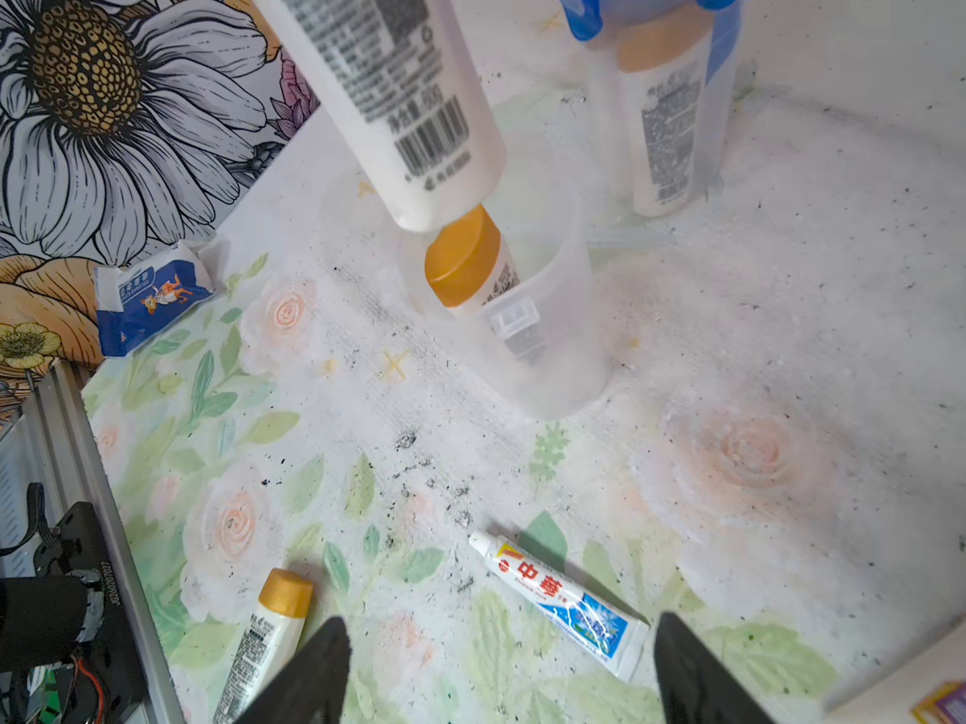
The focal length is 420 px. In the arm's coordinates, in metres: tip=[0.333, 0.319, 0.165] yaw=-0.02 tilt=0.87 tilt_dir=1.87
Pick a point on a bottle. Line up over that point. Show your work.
Bottle: pixel (382, 58)
Going straight down, the gripper lands at: (599, 588)
Offset right in the image ≈ -0.010 m
Offset up in the image ≈ 0.110 m
Image right, in the arm's axes = (cos(yaw), sin(yaw)) = (cos(-0.02), sin(-0.02)) = (1.000, -0.020)
Image up, in the arm's axes = (-sin(yaw), cos(yaw)) = (0.020, 1.000)
Move = offset right × image right + offset up × image up = -0.010 × (1.000, -0.020) + 0.110 × (0.020, 1.000) = (-0.008, 0.110) m
New position = tip + move = (0.333, 0.319) + (-0.008, 0.110) = (0.325, 0.429) m
Distance to move = √((-0.008)² + 0.110²) = 0.110 m
Lined up already (within 0.02 m)? 0.110 ≥ 0.02, so no
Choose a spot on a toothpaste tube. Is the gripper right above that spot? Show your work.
Toothpaste tube: pixel (607, 632)
Going straight down, the gripper lands at: (599, 588)
Offset right in the image ≈ 0.004 m
Offset up in the image ≈ -0.019 m
Image right, in the arm's axes = (cos(yaw), sin(yaw)) = (cos(-0.02), sin(-0.02)) = (1.000, -0.020)
Image up, in the arm's axes = (-sin(yaw), cos(yaw)) = (0.020, 1.000)
Move = offset right × image right + offset up × image up = 0.004 × (1.000, -0.020) + (-0.019) × (0.020, 1.000) = (0.004, -0.019) m
New position = tip + move = (0.333, 0.319) + (0.004, -0.019) = (0.337, 0.300) m
Distance to move = √(0.004² + (-0.019)²) = 0.019 m
Lined up (within 0.02 m)? 0.019 < 0.02, so yes
